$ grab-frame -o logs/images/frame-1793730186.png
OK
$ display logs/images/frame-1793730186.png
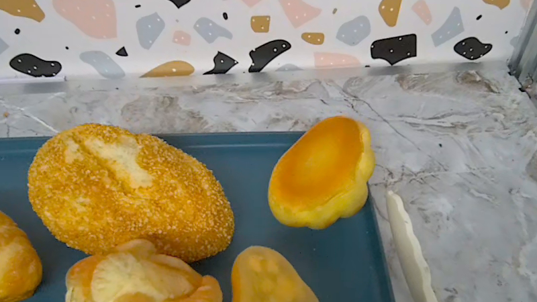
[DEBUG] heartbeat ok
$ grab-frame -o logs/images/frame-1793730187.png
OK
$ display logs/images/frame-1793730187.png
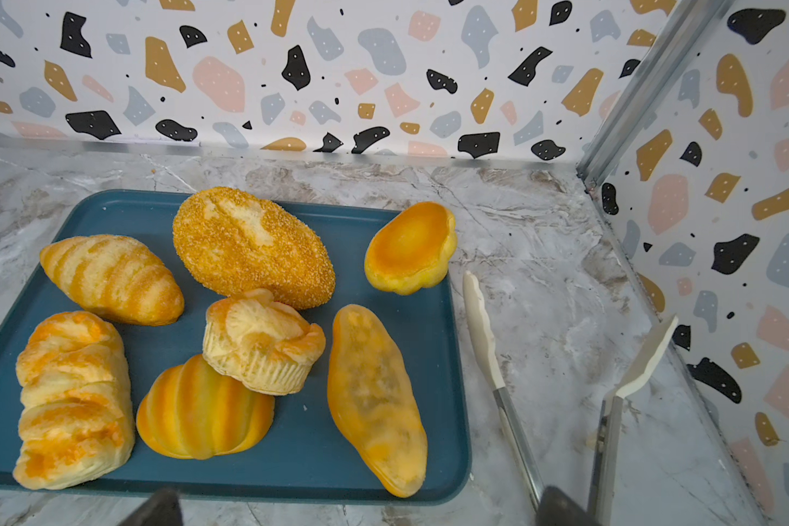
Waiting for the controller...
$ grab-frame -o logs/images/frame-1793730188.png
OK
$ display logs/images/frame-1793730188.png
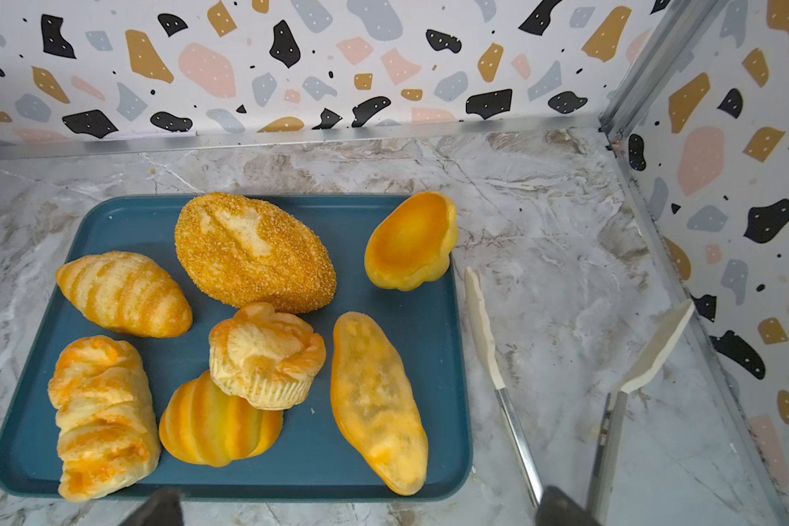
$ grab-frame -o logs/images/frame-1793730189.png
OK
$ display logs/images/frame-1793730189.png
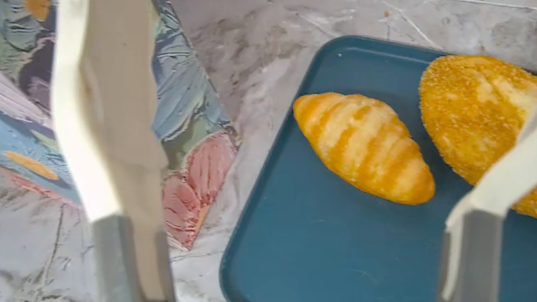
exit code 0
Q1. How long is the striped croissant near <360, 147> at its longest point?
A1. 0.107 meters.

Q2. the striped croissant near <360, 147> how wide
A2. 0.065 meters or so.

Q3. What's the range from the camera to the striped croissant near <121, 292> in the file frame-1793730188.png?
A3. It's about 0.305 meters away.

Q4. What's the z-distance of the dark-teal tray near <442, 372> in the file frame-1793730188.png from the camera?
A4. 0.319 meters or so.

